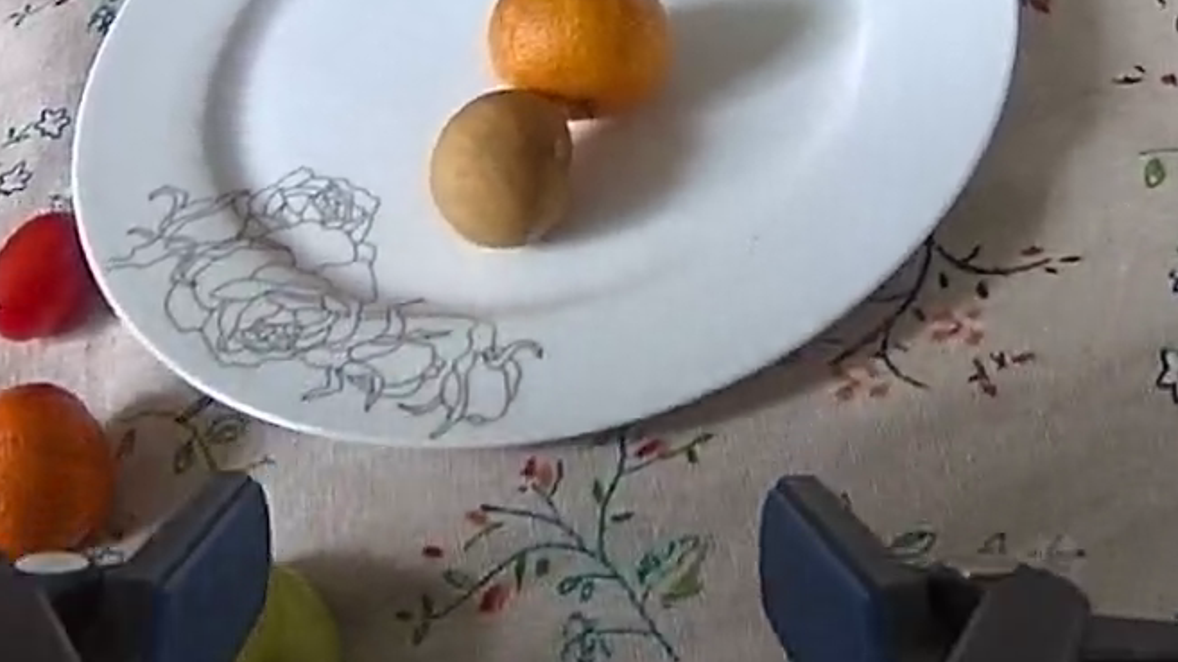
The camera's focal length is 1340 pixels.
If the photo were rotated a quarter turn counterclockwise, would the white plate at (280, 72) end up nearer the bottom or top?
bottom
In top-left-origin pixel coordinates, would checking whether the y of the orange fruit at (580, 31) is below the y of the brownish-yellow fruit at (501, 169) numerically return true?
yes
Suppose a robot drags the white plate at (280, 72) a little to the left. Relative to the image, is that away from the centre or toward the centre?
away from the centre
